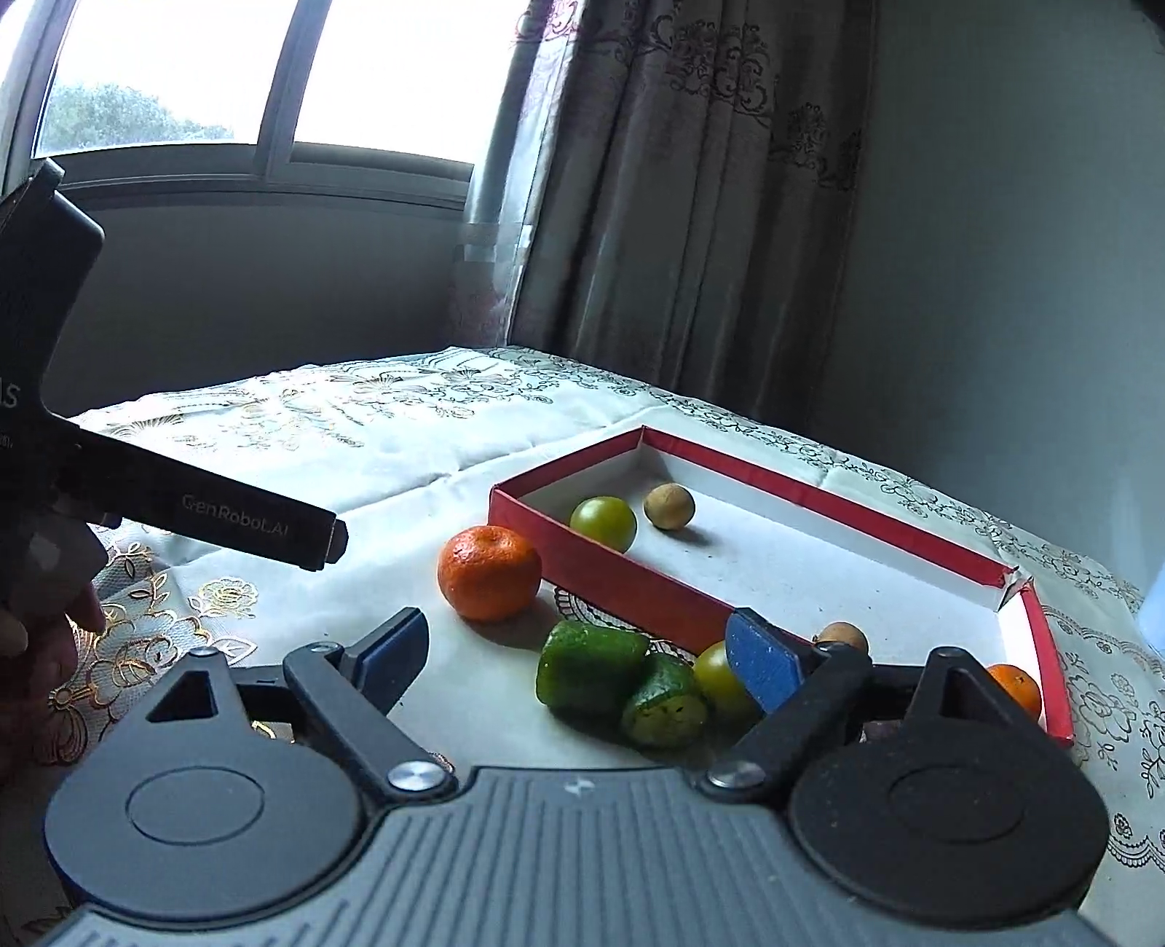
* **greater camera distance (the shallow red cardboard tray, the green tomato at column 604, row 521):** The green tomato.
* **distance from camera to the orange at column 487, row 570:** 22 centimetres.
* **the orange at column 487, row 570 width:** 4 centimetres.
